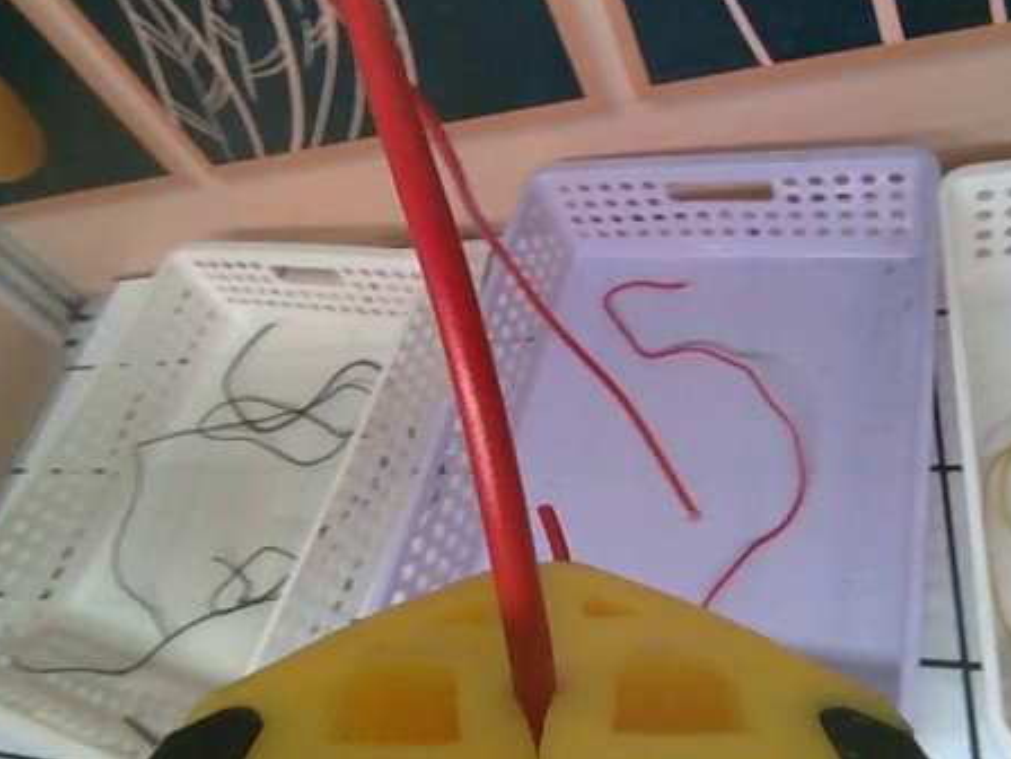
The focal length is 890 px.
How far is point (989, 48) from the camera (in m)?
0.50
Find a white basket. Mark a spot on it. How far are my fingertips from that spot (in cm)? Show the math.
Where the fingertips would meet: pixel (535, 614), depth: about 9.3 cm
White basket: pixel (37, 602), depth: about 60.8 cm
Ahead = object depth - fingertip depth = 60.8 - 9.3 = 51.5 cm
Right of the fingertips: about -33.2 cm
Down from the fingertips: about 18.3 cm
Straight-line distance = sqrt(ahead^2 + right^2 + down^2) = sqrt(51.5^2 + (-33.2)^2 + 18.3^2) = 63.9 cm
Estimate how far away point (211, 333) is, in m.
0.73
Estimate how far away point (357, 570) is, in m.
0.54
